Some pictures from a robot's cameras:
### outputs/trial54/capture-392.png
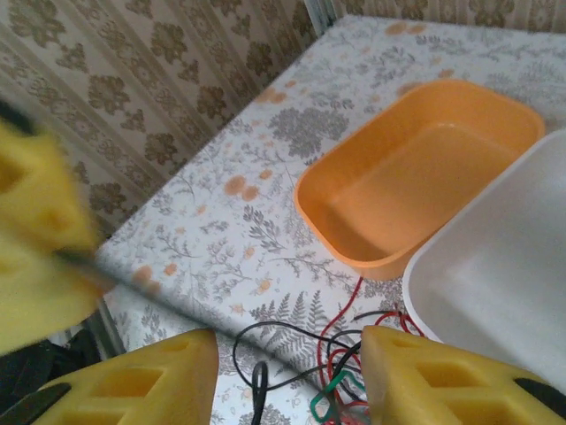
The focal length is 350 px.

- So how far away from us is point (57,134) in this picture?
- 22.4 in.
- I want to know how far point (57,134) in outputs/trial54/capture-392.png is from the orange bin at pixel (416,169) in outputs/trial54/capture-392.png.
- 22.3 in.
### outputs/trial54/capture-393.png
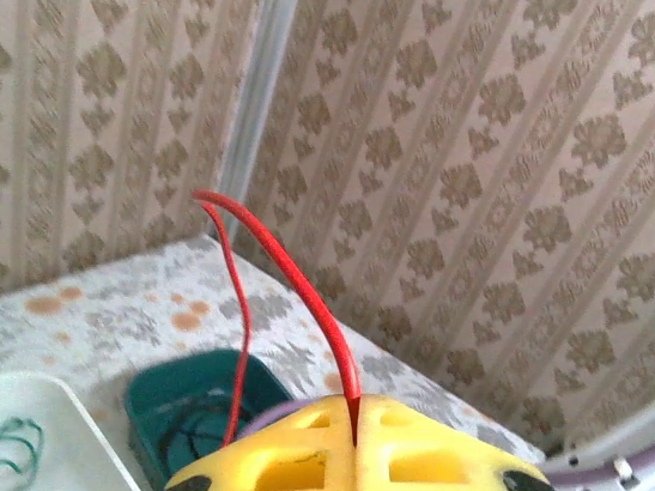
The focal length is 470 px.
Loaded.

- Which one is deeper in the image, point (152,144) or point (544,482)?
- Point (152,144).
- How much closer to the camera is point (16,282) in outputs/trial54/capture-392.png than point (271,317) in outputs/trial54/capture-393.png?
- 27.5 in.
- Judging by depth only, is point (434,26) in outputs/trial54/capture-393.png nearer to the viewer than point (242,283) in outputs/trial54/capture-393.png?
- Yes.
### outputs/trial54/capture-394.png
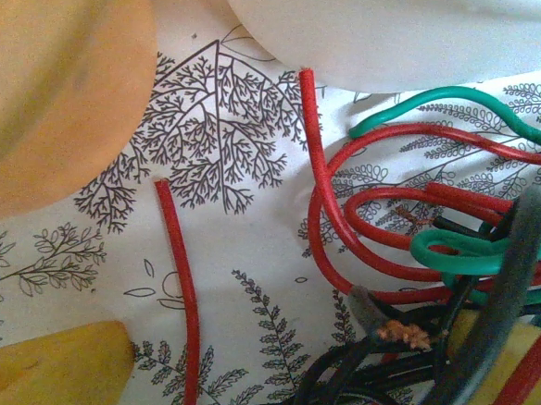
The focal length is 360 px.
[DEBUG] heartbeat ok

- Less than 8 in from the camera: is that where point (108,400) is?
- Yes.
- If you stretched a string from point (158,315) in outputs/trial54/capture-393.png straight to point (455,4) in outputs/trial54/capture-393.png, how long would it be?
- 24.1 in.
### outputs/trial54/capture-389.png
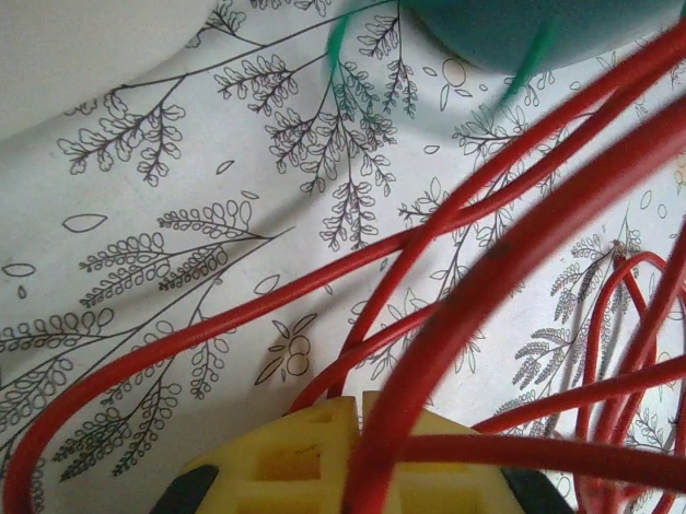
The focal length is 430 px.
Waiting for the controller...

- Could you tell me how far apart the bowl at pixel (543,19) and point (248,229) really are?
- 3.3 in.
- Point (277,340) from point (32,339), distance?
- 1.7 in.
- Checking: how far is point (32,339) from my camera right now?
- 2.9 in.
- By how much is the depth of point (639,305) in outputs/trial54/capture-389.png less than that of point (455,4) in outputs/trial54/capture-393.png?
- 19.7 in.
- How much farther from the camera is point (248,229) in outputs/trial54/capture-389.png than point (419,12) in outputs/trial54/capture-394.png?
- 1.8 in.
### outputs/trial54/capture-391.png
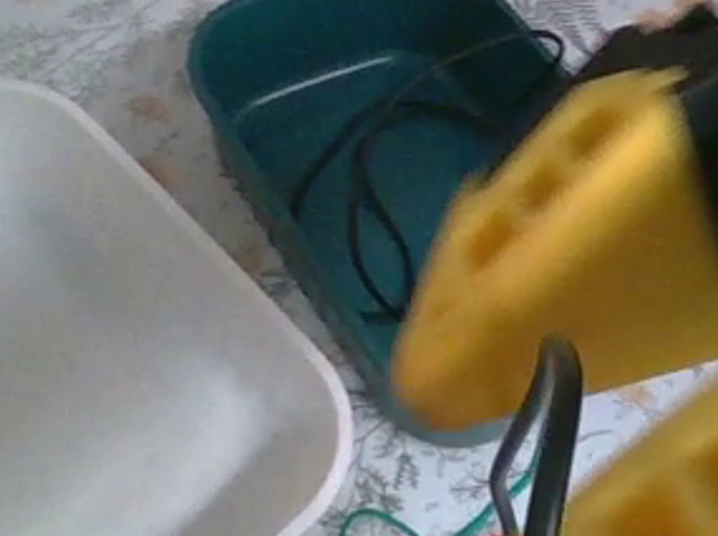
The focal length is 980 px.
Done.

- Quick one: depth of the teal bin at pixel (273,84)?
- 20.4 in.
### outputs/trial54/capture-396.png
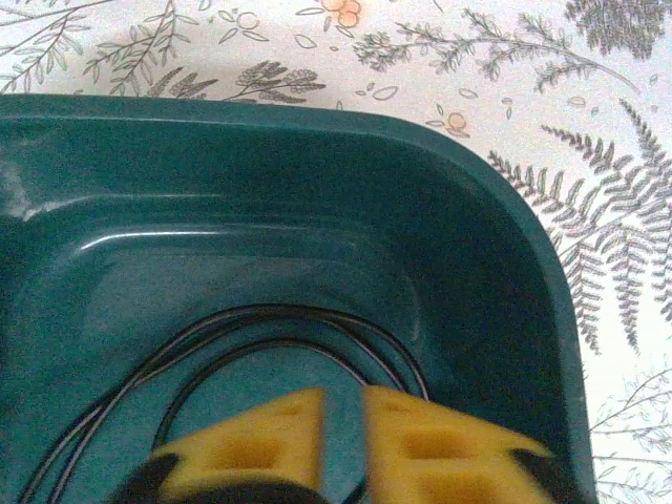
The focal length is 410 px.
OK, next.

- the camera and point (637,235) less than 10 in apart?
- Yes.
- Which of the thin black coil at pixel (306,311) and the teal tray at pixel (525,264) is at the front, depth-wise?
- The teal tray.
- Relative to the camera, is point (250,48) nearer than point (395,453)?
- No.
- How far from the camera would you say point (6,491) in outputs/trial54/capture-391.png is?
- 15.9 in.
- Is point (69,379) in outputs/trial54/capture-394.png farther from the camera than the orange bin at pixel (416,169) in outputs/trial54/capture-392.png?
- No.
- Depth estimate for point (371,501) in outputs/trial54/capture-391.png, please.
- 16.4 in.
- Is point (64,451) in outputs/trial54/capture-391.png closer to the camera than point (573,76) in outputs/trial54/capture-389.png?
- No.
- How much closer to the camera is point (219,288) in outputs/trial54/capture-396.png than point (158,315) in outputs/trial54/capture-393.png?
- 21.2 in.
